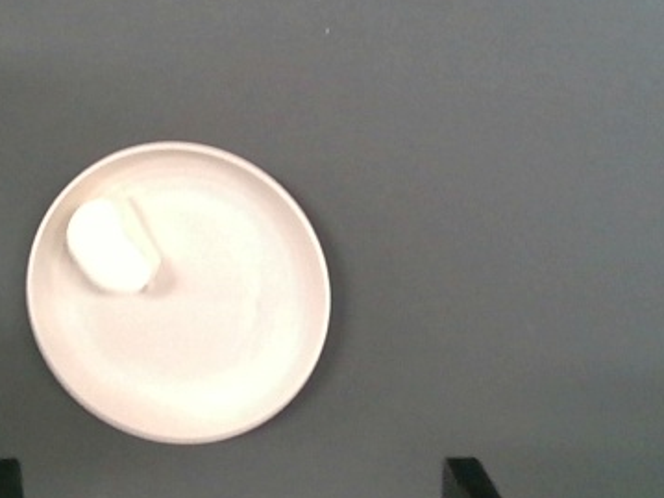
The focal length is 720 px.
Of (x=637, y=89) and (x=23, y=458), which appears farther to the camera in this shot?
(x=23, y=458)

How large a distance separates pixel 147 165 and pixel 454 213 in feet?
0.654

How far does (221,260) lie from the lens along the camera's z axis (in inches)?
18.38

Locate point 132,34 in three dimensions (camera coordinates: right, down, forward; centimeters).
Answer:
(-12.7, -13.7, 44.2)

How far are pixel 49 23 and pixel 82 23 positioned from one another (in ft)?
0.072

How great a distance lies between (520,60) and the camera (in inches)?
17.73

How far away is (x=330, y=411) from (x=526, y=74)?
0.832 feet

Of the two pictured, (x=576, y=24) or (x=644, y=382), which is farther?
(x=644, y=382)

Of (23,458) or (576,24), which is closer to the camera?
(576,24)

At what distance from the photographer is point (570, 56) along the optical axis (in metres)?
0.451

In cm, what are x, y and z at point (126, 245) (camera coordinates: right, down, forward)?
(-13.0, -0.2, 44.4)

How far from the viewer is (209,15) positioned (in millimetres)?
440

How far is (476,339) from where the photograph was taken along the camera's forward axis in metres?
0.485

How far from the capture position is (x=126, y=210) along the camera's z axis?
0.454m

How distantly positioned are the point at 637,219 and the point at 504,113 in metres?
0.109

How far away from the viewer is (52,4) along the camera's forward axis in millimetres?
436

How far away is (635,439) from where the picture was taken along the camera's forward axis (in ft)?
1.641

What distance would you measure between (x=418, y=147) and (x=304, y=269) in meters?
0.106

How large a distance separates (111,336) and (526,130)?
0.988 feet

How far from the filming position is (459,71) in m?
0.451

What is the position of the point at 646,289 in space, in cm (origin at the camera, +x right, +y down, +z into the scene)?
(20.1, 2.6, 48.1)
